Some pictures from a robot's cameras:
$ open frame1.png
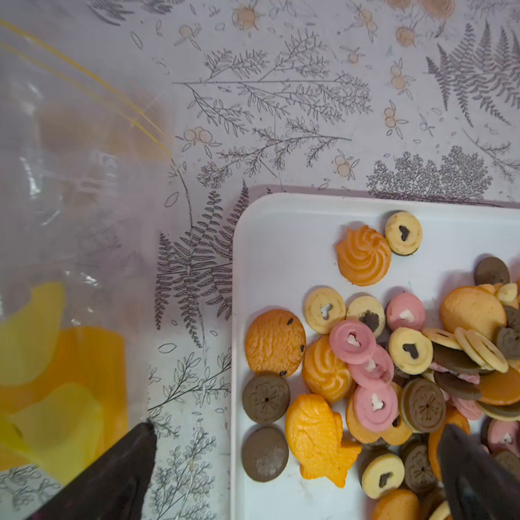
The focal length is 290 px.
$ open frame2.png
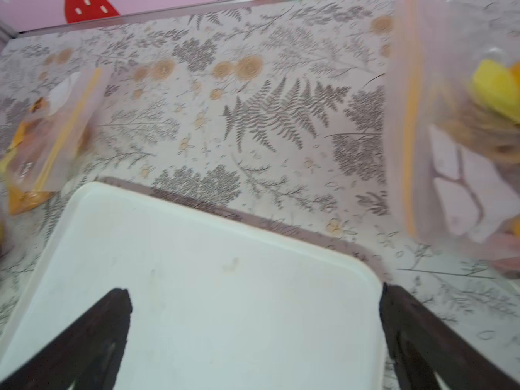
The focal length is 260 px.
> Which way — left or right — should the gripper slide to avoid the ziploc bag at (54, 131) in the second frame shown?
Right.
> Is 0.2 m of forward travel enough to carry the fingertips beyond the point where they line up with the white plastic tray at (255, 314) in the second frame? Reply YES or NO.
YES.
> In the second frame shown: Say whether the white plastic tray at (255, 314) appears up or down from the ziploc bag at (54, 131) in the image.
Down.
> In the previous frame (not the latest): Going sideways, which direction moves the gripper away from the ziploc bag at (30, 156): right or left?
Right.
